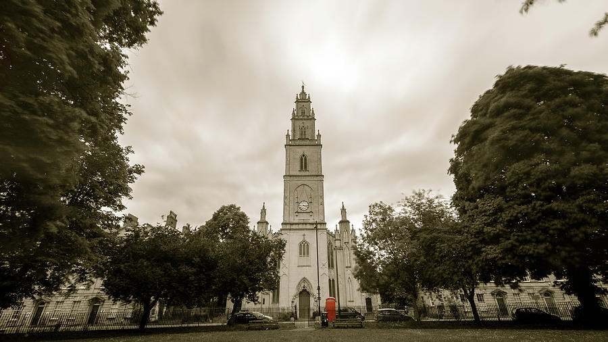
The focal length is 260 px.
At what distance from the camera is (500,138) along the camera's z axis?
12727 millimetres

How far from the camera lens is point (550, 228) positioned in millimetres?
11430

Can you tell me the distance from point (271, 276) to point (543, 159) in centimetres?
2047

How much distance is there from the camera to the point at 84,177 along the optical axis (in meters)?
11.8

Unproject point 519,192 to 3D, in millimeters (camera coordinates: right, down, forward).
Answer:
(10422, 1064, 12750)

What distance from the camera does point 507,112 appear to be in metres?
13.3

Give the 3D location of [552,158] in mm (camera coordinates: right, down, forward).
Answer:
(11171, -562, 11844)

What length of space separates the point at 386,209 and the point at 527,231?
11246 mm

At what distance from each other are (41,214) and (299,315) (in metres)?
27.8

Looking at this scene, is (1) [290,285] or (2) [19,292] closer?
(2) [19,292]

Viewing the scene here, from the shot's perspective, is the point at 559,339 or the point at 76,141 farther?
the point at 559,339

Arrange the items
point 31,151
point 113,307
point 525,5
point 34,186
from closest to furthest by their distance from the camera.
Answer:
1. point 525,5
2. point 31,151
3. point 34,186
4. point 113,307

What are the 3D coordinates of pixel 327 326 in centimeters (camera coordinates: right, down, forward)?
(174, 1130, 1909)

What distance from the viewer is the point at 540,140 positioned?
40.5 ft

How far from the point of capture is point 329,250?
3525cm

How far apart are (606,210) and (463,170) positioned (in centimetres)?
593

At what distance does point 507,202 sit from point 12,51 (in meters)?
19.6

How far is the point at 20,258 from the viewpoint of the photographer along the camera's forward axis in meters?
10.2

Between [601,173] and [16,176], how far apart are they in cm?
2030

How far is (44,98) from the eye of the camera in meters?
6.85

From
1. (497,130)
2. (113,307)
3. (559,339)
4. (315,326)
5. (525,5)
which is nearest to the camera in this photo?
(525,5)

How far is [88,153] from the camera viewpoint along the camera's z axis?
417 inches

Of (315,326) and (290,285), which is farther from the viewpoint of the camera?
(290,285)
